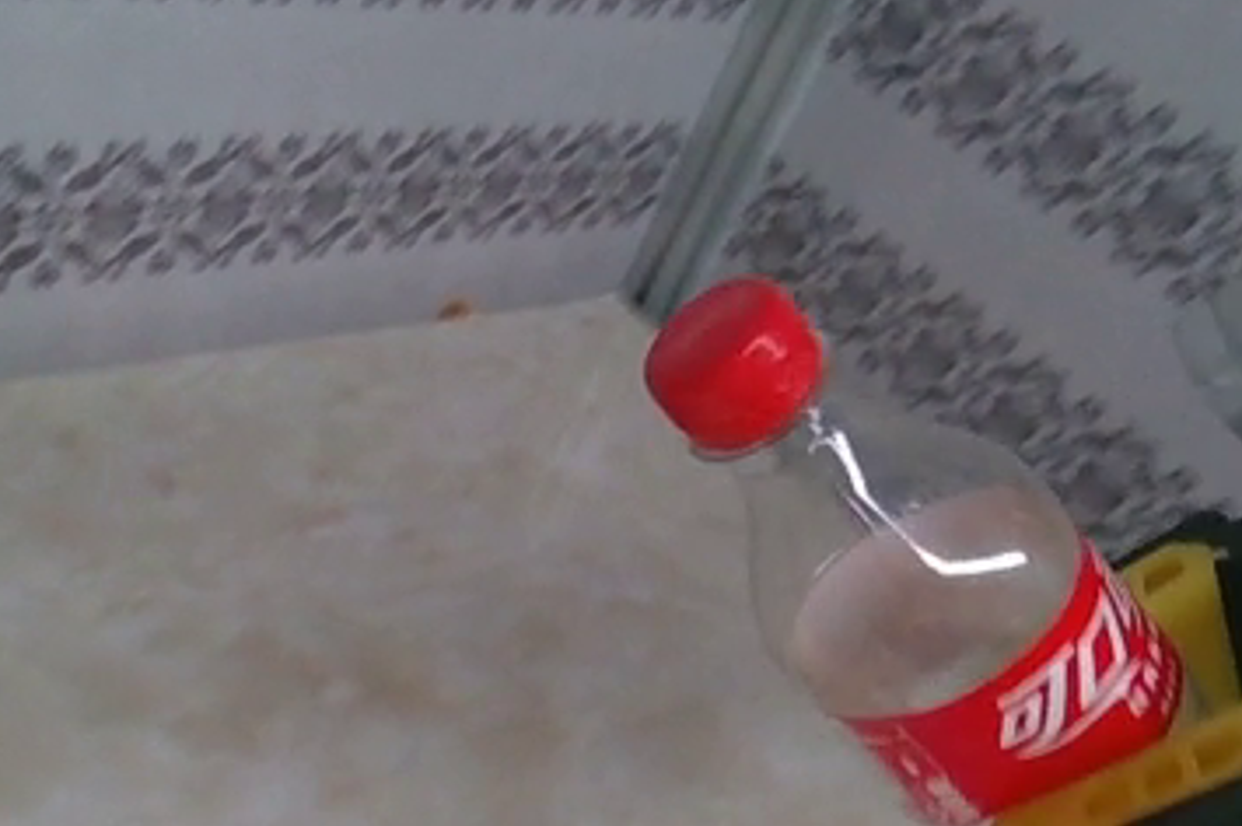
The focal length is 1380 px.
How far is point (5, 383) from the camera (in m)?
0.62
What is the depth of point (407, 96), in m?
0.67
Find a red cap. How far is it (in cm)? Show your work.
Location: (732, 365)
Edges: (667, 412), (807, 318)
Apparent size = √((807 - 667)² + (412 - 318)²) = 169 px
Real size ≈ 3.0 cm
Distance = focal length × real size / apparent size = 1380 × 3.0 / 169 = 24.5 cm
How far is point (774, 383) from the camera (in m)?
0.25
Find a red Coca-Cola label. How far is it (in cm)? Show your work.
Location: (1093, 694)
Edges: (908, 795), (1155, 623)
Apparent size = √((1155 - 908)² + (795 - 623)²) = 301 px
Real size ≈ 6.1 cm
Distance = focal length × real size / apparent size = 1380 × 6.1 / 301 = 28.0 cm
